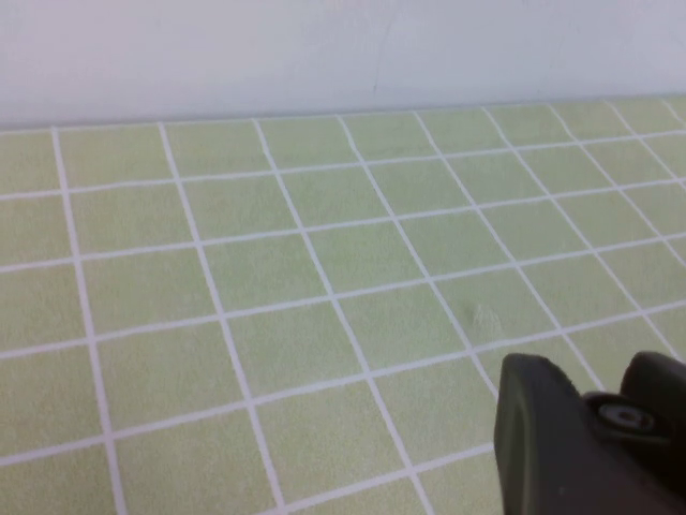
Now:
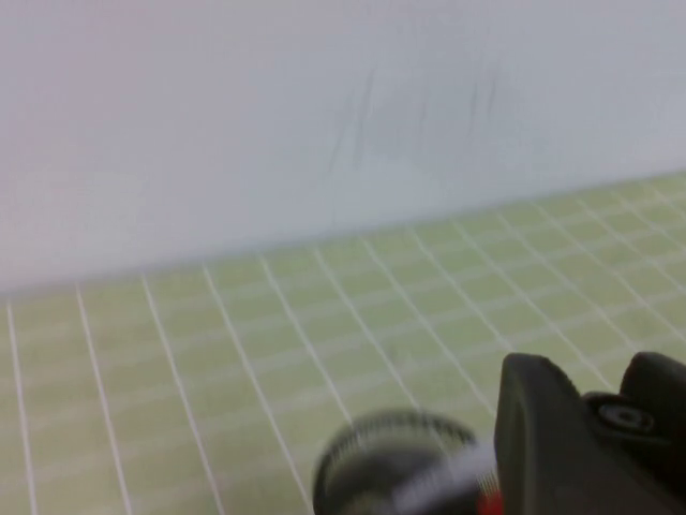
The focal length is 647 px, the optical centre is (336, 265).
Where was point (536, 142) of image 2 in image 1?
out of view
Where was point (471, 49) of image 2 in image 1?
out of view
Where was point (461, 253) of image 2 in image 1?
[565, 163]
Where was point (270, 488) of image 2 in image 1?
out of view
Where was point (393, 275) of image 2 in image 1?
[465, 184]
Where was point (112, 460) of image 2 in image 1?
out of view
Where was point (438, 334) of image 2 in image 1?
[539, 287]
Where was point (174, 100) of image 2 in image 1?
out of view
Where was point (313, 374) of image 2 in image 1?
[335, 338]
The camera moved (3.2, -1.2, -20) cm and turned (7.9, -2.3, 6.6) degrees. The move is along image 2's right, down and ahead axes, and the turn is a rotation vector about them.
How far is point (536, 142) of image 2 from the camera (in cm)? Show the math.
Same point in image 1: out of view, so can't triangulate
Depth by eye ≈ 60.6 cm
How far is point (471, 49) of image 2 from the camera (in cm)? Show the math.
Same point in image 1: out of view, so can't triangulate
Depth by eye ≈ 50.9 cm
